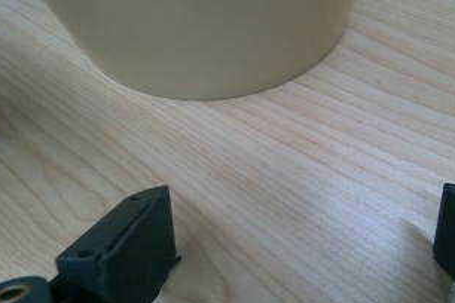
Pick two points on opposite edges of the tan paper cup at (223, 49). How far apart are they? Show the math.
Physical size ≈ 10.1 cm
Edge pixels: (84, 49), (330, 49)
Size in pixels = 330 - 84 = 246 px
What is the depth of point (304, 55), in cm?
12.8
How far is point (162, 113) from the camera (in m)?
0.128
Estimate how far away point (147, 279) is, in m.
0.068
